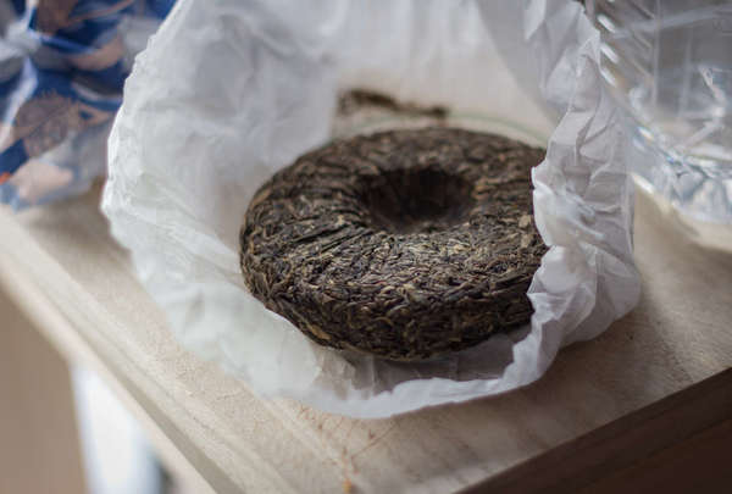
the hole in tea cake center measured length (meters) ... 0.067
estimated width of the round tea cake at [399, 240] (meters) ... 0.164
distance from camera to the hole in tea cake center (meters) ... 0.782
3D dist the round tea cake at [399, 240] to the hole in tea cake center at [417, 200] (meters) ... 0.088
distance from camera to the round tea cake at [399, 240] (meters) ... 0.700
